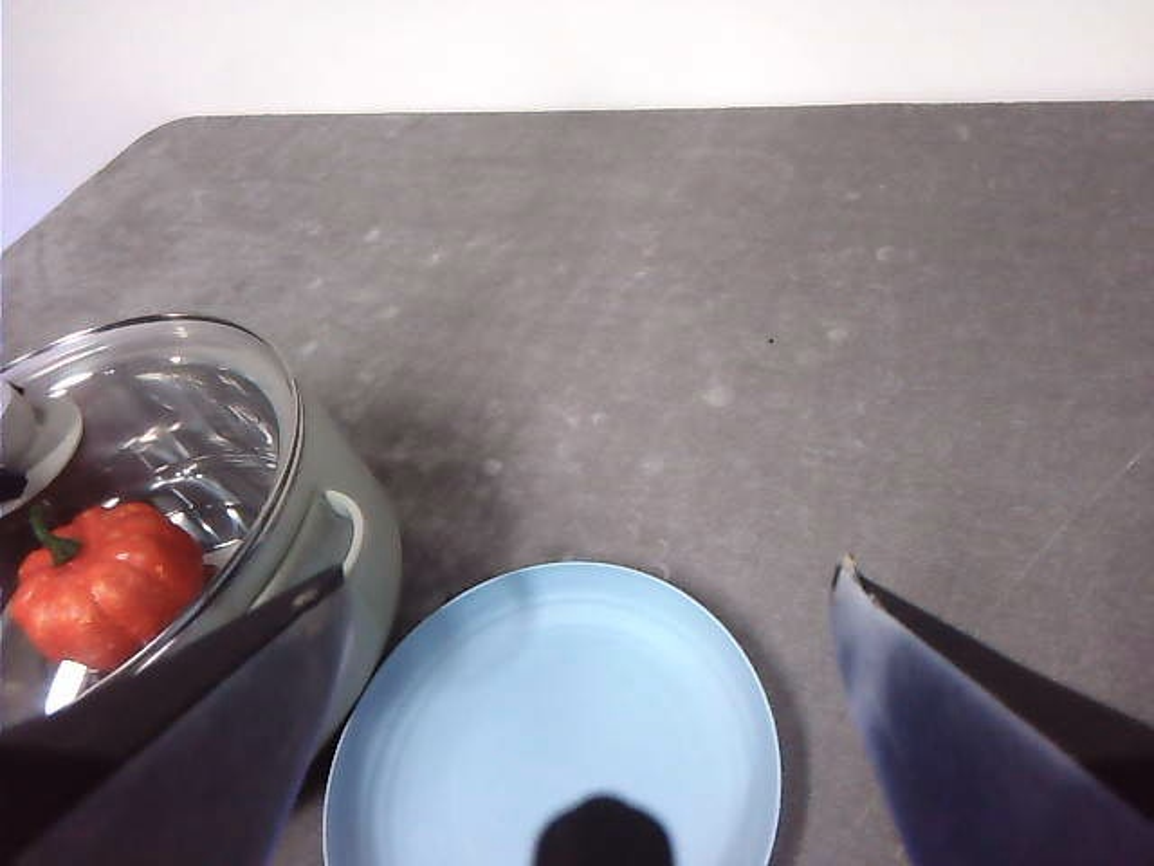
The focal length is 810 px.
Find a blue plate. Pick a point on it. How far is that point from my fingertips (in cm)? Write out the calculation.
Where the fingertips would meet: at (590, 587), depth ≈ 13.4 cm
Blue plate: at (567, 684), depth ≈ 39.7 cm
Ahead = object depth − fingertip depth = 39.7 − 13.4 = 26.3 cm
Right of the fingertips ≈ -1.2 cm
Down from the fingertips ≈ 9.8 cm
Total distance = √(ahead² + right² + down²) = √(26.3² + (-1.2)² + 9.8²) = 28.1 cm
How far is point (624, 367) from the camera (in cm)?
53.5
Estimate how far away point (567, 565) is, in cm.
41.3
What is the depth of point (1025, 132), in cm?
60.7
